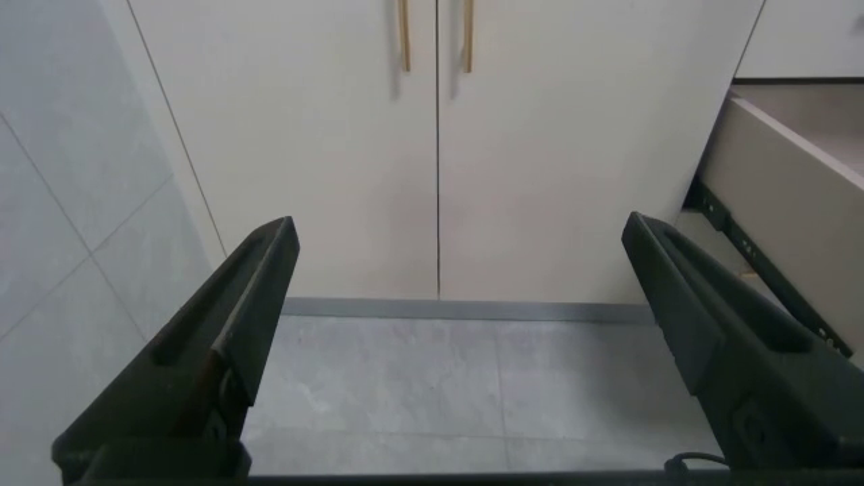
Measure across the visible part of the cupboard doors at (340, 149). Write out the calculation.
Physical size ≈ 36.2 cm
Edges: (186, 149), (436, 149)
Size in pixels = 436 − 186 = 250 px
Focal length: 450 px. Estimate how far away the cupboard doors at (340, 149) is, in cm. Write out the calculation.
Distance = focal length × physical size / size in pixels = 450 × 36.2 / 250 = 65.2 cm
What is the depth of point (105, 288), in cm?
56.4
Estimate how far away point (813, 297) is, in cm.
45.6
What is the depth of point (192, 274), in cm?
73.6
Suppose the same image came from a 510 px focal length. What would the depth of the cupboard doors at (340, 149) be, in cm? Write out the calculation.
Distance = focal length × physical size / size in pixels = 510 × 36.2 / 250 = 73.8 cm
